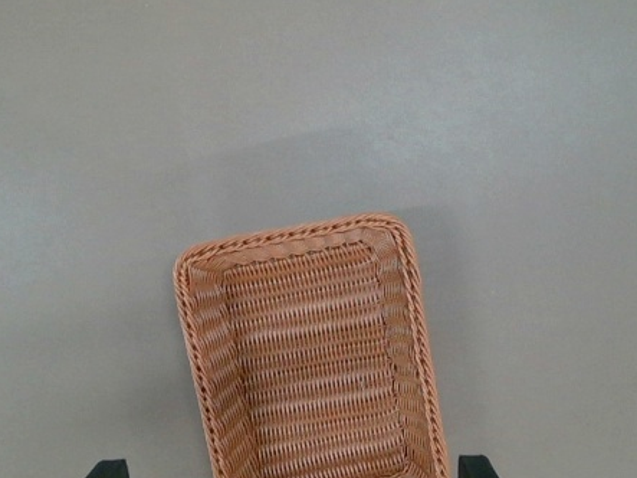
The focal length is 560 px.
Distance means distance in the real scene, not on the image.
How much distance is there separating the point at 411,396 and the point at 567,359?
181 millimetres

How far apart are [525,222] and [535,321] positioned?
0.11 m

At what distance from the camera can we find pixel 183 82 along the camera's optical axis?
604 millimetres

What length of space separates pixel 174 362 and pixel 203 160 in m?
0.23

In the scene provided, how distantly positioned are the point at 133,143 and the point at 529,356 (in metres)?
0.50

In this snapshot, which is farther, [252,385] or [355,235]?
[252,385]

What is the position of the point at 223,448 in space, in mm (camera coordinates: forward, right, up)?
(588, -101, -224)

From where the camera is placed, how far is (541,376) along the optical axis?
0.61m

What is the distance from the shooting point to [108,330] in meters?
0.63

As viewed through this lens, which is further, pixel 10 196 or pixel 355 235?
pixel 10 196

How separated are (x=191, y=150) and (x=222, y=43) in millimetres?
116

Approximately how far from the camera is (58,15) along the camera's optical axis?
60.5 centimetres

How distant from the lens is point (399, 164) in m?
0.60

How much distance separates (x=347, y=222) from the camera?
0.55 meters

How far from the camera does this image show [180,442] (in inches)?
25.19

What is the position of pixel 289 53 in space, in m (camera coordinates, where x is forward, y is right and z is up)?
(0.595, -0.030, 0.194)

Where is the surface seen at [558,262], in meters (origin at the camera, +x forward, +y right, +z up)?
(0.600, 0.263, -0.026)

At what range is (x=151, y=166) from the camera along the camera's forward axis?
61.4 centimetres

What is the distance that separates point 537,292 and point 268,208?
310 millimetres

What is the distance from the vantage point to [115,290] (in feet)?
2.06
